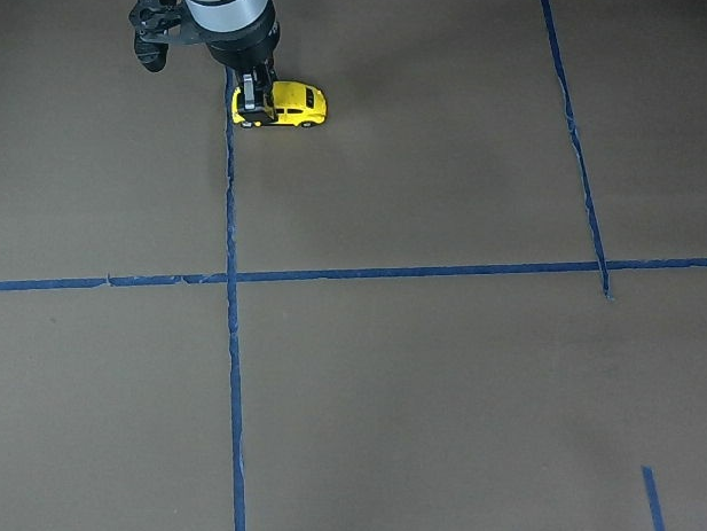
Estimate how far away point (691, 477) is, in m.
0.772
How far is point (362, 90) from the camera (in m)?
0.933
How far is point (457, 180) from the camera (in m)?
0.891
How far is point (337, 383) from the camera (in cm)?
79.1
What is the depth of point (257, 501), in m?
0.746
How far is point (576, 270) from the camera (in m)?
0.852
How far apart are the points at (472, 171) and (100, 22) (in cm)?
47.9
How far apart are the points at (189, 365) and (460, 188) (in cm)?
35.4
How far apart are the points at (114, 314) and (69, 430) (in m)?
0.119
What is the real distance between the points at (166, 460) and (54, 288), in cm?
21.0
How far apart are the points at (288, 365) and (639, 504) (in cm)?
36.0
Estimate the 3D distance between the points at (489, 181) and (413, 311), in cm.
17.9
